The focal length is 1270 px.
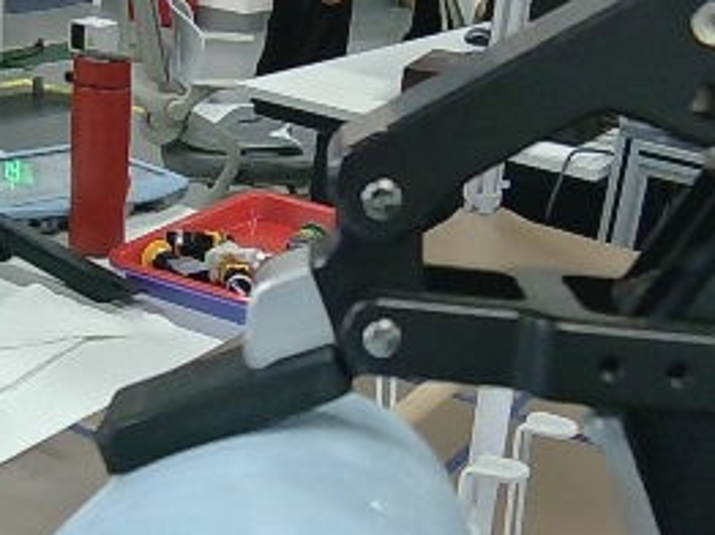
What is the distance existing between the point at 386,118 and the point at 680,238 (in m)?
0.045

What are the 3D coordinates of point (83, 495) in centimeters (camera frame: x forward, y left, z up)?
(80.4, 17.6, -14.6)

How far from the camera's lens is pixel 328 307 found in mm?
173

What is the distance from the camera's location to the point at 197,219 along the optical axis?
1.470 metres

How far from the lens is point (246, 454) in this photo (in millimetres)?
167

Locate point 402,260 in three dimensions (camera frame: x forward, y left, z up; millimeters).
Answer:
(173, -6, 1)

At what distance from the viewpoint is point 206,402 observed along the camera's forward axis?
0.576ft

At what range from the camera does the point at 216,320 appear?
1.258 m

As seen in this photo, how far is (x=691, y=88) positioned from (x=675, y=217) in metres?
0.021

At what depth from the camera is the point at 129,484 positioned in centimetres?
17.0

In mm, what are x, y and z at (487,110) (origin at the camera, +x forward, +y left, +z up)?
(168, -17, 21)

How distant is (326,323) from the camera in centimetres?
17.4

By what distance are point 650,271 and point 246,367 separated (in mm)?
58

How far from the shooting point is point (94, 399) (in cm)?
108.5

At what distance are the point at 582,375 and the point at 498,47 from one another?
0.047 metres

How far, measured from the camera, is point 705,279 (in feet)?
0.566
